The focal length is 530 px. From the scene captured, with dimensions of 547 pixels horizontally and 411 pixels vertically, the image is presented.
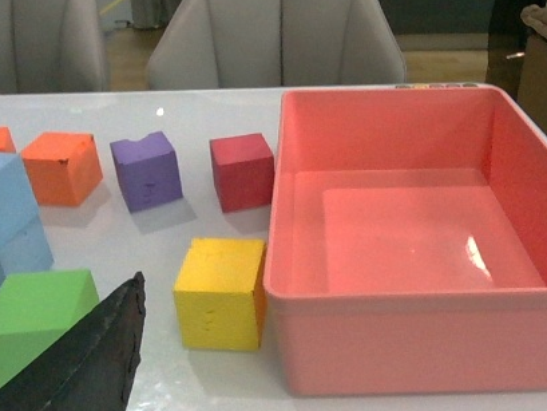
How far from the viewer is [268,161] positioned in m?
0.557

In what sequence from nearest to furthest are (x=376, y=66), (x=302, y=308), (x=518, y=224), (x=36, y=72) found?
(x=302, y=308) → (x=518, y=224) → (x=376, y=66) → (x=36, y=72)

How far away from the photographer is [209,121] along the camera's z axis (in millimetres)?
785

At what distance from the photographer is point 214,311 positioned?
40.1cm

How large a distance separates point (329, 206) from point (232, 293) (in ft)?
0.729

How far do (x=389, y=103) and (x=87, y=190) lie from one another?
14.11 inches

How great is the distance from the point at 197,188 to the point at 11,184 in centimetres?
22.8

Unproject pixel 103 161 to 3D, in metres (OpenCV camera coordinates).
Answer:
(-0.219, -0.058, 0.697)

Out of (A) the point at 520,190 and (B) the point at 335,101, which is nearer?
(A) the point at 520,190

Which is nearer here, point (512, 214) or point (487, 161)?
point (512, 214)

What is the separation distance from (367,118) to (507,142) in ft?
0.504

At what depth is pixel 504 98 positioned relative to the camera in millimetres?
555

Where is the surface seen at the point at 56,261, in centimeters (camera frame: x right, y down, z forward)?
(-21.0, 5.4, 53.2)

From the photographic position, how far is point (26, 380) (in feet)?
0.251

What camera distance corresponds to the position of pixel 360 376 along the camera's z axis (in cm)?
36.9

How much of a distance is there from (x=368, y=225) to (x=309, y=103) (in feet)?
0.499

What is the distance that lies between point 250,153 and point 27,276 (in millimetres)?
247

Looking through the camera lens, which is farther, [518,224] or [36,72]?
[36,72]

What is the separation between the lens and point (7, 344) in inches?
14.78

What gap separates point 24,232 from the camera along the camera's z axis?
473 millimetres

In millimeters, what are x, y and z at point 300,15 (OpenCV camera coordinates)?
(53, -380, 1039)

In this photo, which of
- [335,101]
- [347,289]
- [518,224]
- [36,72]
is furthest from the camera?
[36,72]

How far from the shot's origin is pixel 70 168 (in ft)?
1.904
